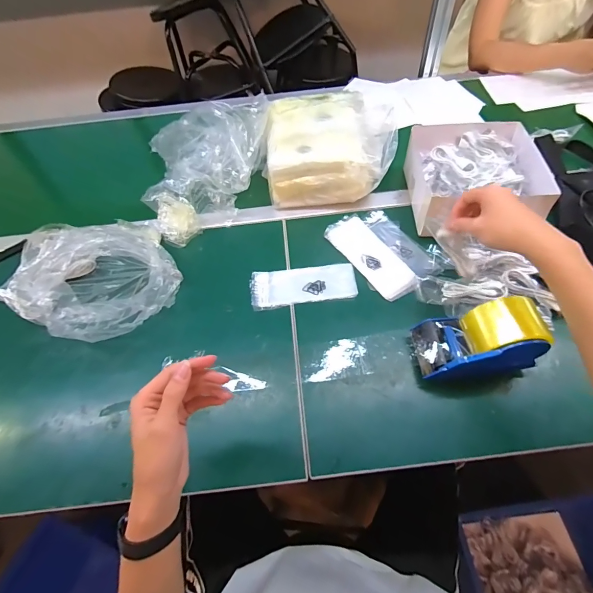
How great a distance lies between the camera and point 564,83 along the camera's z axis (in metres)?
0.85

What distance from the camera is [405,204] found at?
67.4cm

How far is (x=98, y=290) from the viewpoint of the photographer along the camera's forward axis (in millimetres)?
631

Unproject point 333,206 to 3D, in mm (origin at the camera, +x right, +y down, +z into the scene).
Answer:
(74, -180, 685)

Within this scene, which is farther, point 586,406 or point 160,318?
point 160,318

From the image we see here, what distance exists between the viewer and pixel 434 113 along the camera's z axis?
83.7cm

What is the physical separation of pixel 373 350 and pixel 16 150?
1.57 m

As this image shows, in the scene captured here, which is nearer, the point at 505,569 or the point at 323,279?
the point at 323,279

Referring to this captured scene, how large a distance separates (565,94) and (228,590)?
122.2 centimetres

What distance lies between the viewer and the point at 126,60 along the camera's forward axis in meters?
1.74

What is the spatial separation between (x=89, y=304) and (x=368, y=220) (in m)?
0.51

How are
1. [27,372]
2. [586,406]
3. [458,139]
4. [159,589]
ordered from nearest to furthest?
[159,589] < [586,406] < [27,372] < [458,139]

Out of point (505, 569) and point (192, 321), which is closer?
point (192, 321)

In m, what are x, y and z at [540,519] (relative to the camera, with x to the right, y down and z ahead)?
(0.761, 0.695, 1.096)

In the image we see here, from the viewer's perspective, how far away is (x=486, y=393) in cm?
48.3

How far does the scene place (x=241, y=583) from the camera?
0.49m

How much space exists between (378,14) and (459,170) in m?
1.52

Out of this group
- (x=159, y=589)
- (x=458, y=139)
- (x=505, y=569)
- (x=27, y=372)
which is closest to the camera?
(x=159, y=589)

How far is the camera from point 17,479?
479mm

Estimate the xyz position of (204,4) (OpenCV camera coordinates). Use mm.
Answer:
(-343, -1094, 1279)

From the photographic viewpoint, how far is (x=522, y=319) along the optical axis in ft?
1.40

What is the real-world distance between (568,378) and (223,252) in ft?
1.93

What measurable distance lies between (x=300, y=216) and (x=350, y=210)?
3.84 inches
